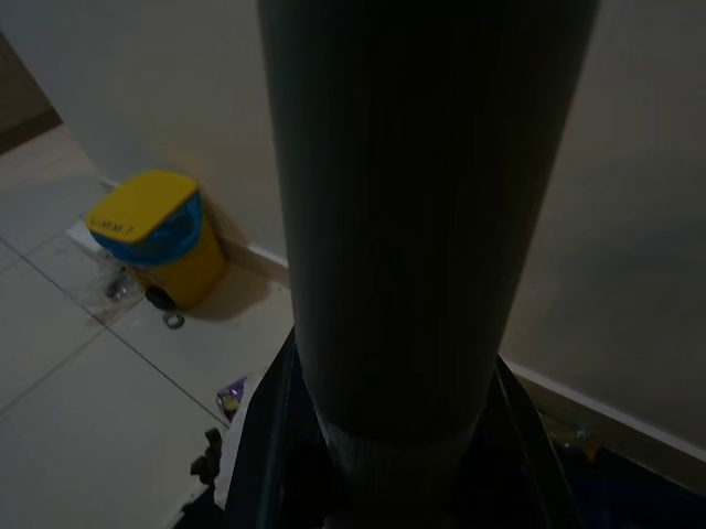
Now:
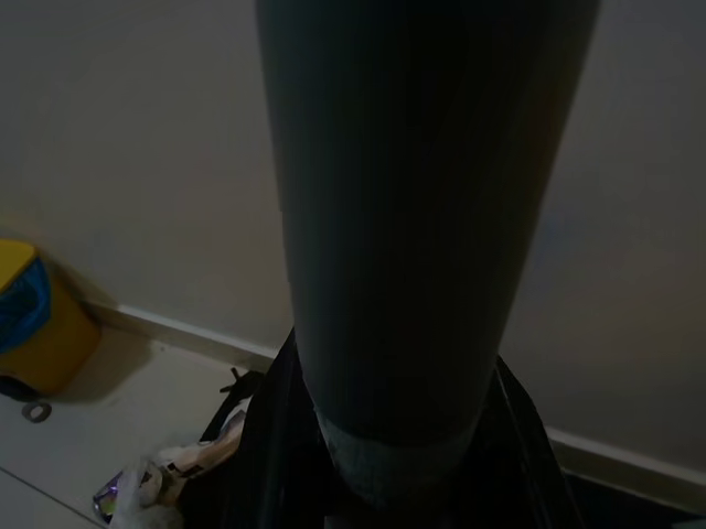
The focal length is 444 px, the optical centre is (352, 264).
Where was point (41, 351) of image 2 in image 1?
[186, 270]
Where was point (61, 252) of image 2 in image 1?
[215, 190]
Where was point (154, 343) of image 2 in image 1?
[273, 283]
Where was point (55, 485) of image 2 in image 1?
[184, 380]
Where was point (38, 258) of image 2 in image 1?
[197, 193]
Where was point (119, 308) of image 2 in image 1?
[249, 246]
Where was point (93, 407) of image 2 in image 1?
[217, 325]
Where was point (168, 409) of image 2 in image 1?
[279, 339]
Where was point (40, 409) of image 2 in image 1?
[175, 319]
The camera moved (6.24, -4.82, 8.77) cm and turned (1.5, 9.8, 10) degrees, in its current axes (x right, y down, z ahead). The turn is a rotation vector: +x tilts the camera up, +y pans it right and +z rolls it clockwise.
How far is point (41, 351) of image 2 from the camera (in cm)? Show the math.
Same point in image 1: (186, 270)
Lens distortion: small
Without the rotation = (186, 270) rotated by (-1.5, -9.8, -10) degrees = (98, 321)
Parallax in x = 98 - 41 = 57 px
Pixels from centre = 98 - 352 = -254 px
Depth = (focal length * move right - pixels from centre * move ahead) / parallax = (444 * 6.24 - (-254) * 8.77) / 57 = (2770.56 - (-2227.58)) / 57 = 4998.14 / 57 = 87.7 cm
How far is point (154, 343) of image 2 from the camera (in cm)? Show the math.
Same point in image 1: (273, 283)
Lens distortion: small
Without the rotation = (273, 283) rotated by (-1.5, -9.8, -10) degrees = (197, 317)
Parallax in x = 197 - 154 = 43 px
Pixels from centre = 197 - 352 = -155 px
Depth = (focal length * move right - pixels from centre * move ahead) / parallax = (444 * 6.24 - (-155) * 8.77) / 43 = (2770.56 - (-1359.35)) / 43 = 4129.91 / 43 = 96.0 cm
